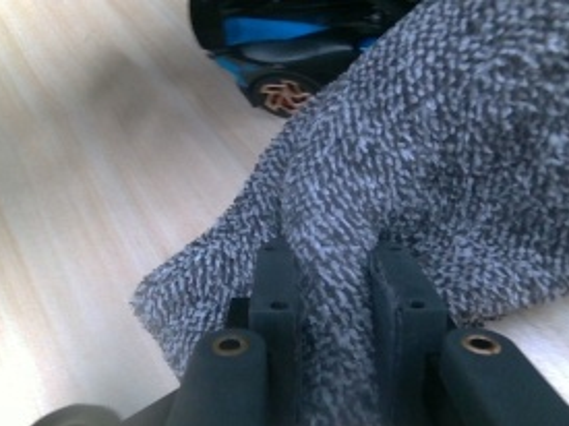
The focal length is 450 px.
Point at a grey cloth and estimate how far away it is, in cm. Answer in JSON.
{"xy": [512, 145], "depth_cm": 8.6}
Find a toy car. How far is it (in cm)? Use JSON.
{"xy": [286, 44], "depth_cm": 13.1}
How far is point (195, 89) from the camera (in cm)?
17.1
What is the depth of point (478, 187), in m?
0.090
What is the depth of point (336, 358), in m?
0.083
